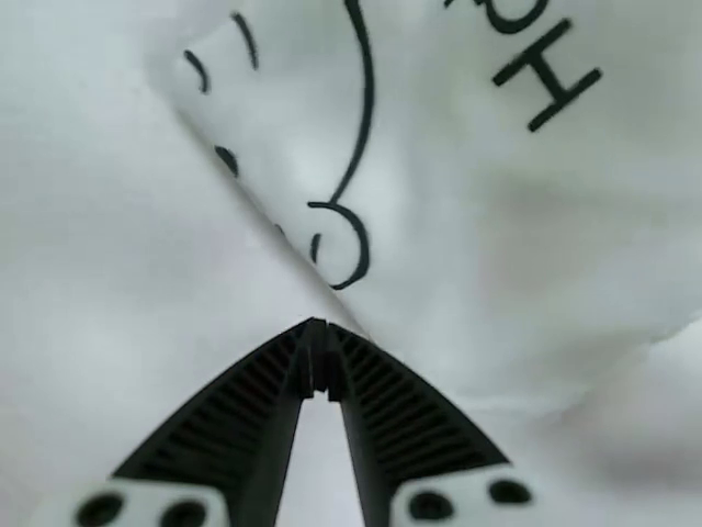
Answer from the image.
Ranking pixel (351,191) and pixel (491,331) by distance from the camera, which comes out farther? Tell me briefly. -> Farther: pixel (491,331)
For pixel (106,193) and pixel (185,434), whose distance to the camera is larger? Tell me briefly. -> Pixel (106,193) is deeper.
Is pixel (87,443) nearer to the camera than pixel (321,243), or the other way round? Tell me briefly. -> Closer: pixel (321,243)
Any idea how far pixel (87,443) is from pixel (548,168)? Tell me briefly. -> roughly 20.9 cm
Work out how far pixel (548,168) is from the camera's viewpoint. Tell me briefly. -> It's 15.3 cm away.
